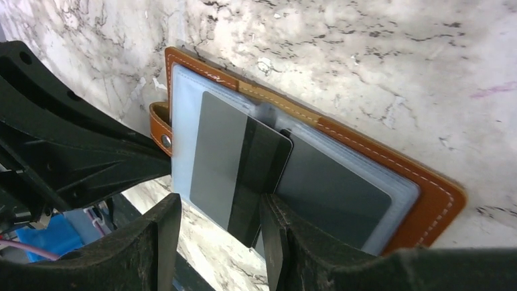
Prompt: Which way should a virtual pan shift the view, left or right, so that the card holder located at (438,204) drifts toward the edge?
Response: left

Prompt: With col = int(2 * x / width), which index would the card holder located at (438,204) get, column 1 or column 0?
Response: column 1

